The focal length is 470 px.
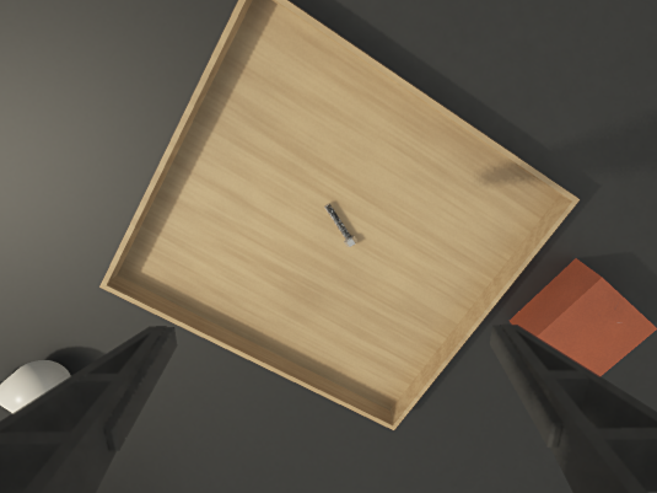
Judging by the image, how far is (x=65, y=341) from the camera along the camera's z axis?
226mm

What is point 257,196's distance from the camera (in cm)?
20.0

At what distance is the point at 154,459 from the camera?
0.251m

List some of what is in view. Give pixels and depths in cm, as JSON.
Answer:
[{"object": "block", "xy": [585, 319], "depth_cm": 20.1}, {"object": "bolt", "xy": [349, 237], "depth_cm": 20.3}, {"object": "bulb", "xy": [20, 386], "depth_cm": 20.7}, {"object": "tray", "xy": [275, 240], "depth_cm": 20.7}]

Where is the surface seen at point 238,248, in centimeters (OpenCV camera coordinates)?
(-3.9, 0.1, 20.8)

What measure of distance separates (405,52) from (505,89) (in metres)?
0.043

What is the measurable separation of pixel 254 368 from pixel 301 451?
2.25 inches

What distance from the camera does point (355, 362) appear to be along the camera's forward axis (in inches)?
9.01

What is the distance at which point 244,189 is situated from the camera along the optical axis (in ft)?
0.654

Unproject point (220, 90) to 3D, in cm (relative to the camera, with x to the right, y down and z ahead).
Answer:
(-4.2, -6.0, 18.6)

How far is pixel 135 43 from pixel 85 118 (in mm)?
36

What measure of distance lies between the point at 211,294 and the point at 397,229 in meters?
0.088

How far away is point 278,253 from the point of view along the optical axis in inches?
8.24

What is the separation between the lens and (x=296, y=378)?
0.718ft

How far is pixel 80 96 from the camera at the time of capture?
189 mm
